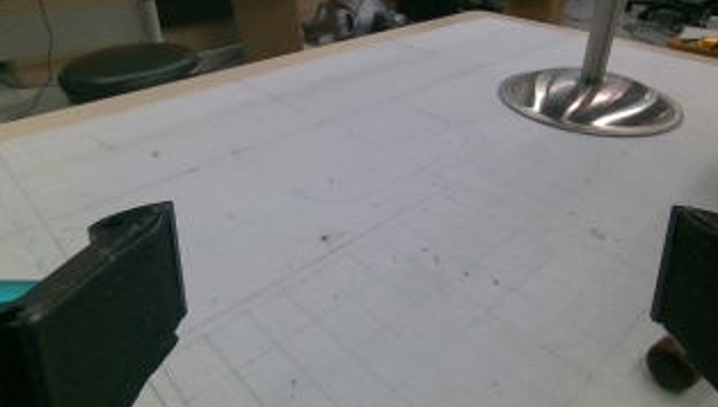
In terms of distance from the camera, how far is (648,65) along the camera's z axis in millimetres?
556

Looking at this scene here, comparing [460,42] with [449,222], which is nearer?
[449,222]

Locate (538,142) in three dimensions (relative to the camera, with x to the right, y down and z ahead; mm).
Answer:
(137, -46, 374)

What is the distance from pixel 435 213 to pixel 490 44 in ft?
1.37

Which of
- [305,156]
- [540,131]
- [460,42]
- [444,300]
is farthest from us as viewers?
[460,42]

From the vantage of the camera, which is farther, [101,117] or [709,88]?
[709,88]

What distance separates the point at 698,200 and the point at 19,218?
1.328 ft

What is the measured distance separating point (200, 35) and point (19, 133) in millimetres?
2179

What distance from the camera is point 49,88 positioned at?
193.3 centimetres

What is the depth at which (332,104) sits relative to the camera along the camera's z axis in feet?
1.45

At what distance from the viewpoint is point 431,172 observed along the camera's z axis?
0.33m

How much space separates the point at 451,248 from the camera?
260 millimetres

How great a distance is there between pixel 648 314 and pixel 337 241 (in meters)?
0.15

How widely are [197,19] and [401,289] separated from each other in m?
2.42

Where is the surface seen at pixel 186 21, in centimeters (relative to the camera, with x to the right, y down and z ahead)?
(-80.2, -84.6, 230.6)

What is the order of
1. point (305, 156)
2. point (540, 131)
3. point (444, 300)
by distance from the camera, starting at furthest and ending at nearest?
point (540, 131) → point (305, 156) → point (444, 300)

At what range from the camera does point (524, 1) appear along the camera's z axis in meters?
2.54

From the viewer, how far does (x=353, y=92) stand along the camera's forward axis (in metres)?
0.47

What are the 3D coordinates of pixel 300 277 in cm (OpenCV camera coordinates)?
(-2.8, 3.6, 23.9)

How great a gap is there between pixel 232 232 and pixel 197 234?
0.02m

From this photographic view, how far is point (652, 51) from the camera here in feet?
2.00

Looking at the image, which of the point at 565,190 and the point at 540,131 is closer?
the point at 565,190

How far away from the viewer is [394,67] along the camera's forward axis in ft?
1.77
